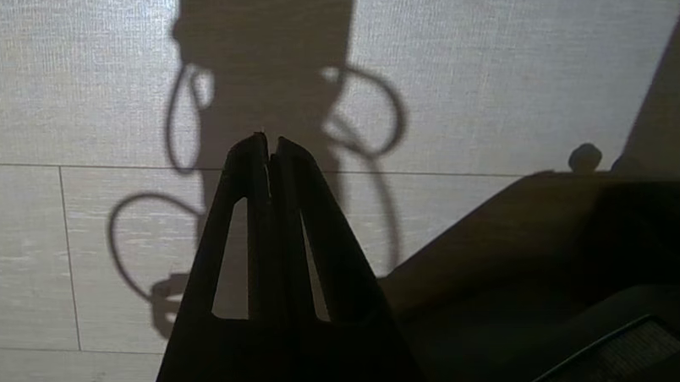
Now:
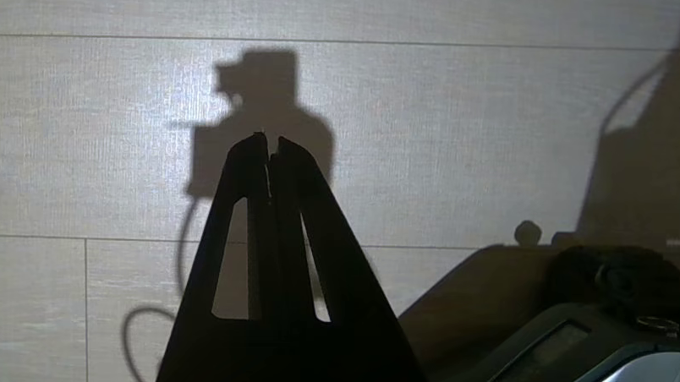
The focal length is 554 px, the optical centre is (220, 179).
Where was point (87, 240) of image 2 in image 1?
[61, 168]
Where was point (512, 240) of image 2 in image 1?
[564, 166]
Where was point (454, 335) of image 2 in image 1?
[481, 268]
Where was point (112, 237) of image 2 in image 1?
[90, 164]
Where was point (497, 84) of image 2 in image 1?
out of view
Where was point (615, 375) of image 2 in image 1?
out of view
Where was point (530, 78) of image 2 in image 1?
out of view
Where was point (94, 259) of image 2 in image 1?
[71, 189]
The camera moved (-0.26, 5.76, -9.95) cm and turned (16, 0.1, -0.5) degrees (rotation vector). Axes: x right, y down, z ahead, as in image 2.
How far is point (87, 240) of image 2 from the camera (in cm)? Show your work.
Match in image 1: (61, 168)
Lens distortion: small
Corrected for the turn = (61, 168) rotated by (-16, -0.1, 0.5) degrees = (54, 325)
Disparity in y = 325 - 240 = 85 px
Pixels from centre = 325 - 179 = 146 px
Depth = (focal length * move down - pixels from centre * move ahead) / disparity = (554 * 5.76 - 146 * (-9.95)) / 85 = (3191.04 - (-1452.7)) / 85 = 4643.74 / 85 = 54.6 cm
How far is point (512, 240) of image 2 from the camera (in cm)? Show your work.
Match in image 1: (564, 166)
Lens distortion: small
Corrected for the turn = (564, 166) rotated by (-16, -0.1, 0.5) degrees = (574, 327)
Disparity in y = 327 - 240 = 87 px
Pixels from centre = 327 - 179 = 148 px
Depth = (focal length * move down - pixels from centre * move ahead) / disparity = (554 * 5.76 - 148 * (-9.95)) / 87 = (3191.04 - (-1472.6)) / 87 = 4663.64 / 87 = 53.6 cm
